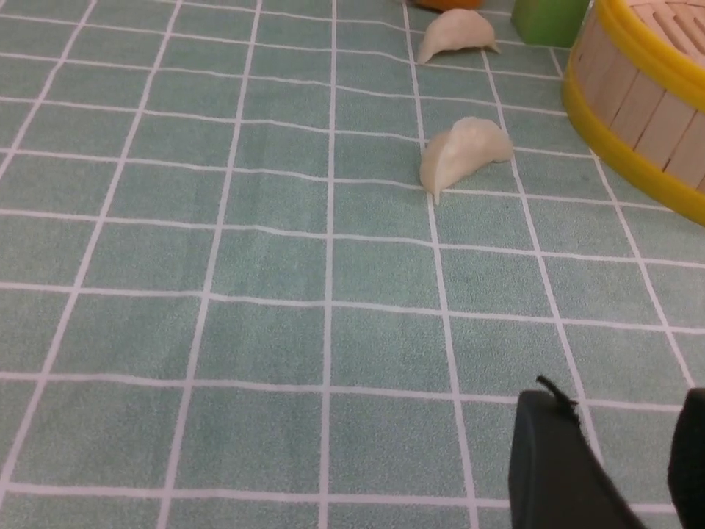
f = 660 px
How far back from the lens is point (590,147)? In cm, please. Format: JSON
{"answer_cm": 35.8}
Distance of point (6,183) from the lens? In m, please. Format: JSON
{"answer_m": 0.288}
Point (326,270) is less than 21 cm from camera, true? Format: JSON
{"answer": false}
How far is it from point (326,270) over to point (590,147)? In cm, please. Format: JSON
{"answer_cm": 17.5}
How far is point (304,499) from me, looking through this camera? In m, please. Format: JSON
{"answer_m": 0.206}
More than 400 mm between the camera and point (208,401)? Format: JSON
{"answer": false}
